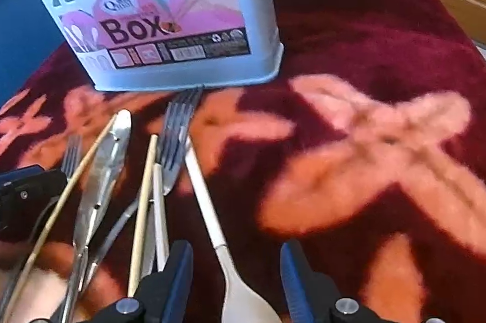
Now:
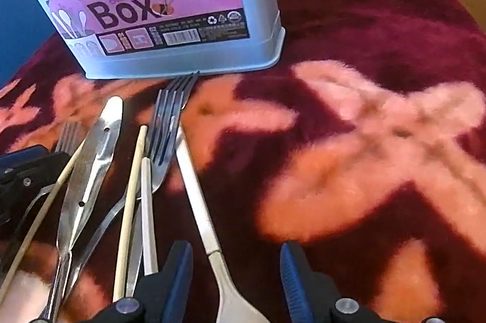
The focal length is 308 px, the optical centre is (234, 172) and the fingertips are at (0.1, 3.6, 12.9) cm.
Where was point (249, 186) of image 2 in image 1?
[251, 189]
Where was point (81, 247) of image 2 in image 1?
[97, 245]
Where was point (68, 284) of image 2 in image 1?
[84, 279]
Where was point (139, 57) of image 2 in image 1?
[147, 71]
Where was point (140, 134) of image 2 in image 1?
[151, 143]
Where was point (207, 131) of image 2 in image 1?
[212, 140]
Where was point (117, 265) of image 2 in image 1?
[132, 261]
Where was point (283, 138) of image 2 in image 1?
[282, 146]
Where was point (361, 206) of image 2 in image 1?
[351, 205]
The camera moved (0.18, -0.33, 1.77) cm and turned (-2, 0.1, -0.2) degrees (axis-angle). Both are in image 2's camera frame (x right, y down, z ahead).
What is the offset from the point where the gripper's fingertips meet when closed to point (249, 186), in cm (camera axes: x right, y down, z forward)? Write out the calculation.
Same point in image 1: (251, 189)
Lens distortion: small
With the camera's turn undone = (251, 189) rotated by (2, -0.1, 0.2) degrees = (250, 178)
Shift in y = 178 - 186 = -8 px, too small to triangulate
Depth by eye ≈ 14.9 cm
Right of the camera = (x - centre x) · depth / focal length = (249 - 234) · 14.9 / 308 = 0.7 cm
Down from the camera = (y - centre y) · depth / focal length = (186 - 172) · 14.9 / 308 = 0.7 cm
Offset = (right, down, depth) - fingertips = (0.7, 0.7, 14.9) - (0.1, 3.6, 12.9) = (0.6, -2.9, 2.0) cm
Between the fingers? no
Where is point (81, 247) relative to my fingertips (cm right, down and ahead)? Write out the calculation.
Same point in image 1: (97, 245)
Lens distortion: too large to triangulate
Depth by eye ≈ 14.9 cm
Right of the camera ≈ -8.3 cm
Down from the camera ≈ 4.1 cm
Offset = (right, down, depth) - fingertips = (-8.3, 4.1, 14.9) - (0.1, 3.6, 12.9) = (-8.4, 0.5, 2.0) cm
Between the fingers? no
